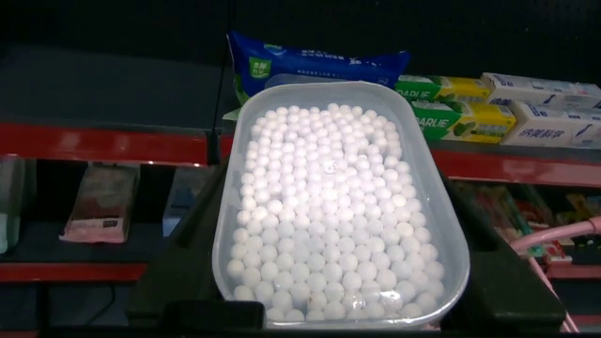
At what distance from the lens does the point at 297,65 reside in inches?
11.73

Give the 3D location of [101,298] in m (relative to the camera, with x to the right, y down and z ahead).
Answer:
(-0.616, 0.408, 0.965)

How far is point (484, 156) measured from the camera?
1.377 feet

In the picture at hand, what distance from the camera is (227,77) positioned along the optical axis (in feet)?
1.440

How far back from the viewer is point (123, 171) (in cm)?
74.7

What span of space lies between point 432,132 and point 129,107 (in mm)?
383

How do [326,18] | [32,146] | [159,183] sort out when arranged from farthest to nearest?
[159,183] > [326,18] > [32,146]

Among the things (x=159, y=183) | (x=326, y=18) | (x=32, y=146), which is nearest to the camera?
(x=32, y=146)

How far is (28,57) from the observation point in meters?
0.402

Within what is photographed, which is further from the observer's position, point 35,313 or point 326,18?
point 35,313

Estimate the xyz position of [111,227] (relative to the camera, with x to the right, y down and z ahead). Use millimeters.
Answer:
(-408, 129, 672)

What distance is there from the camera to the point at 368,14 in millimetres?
565

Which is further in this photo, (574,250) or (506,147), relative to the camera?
(574,250)

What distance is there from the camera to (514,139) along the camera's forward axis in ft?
1.414

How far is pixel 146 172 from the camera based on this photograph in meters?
0.781

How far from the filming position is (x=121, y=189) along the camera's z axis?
72.8 cm

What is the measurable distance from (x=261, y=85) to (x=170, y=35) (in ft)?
0.863

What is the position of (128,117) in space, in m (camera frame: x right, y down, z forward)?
(-0.199, -0.060, 0.361)

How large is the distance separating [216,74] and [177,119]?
104 millimetres

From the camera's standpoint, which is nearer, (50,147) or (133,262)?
(50,147)

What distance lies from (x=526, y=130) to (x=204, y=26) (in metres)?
0.508

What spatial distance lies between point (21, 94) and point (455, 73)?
69.8 centimetres

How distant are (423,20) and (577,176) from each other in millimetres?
367
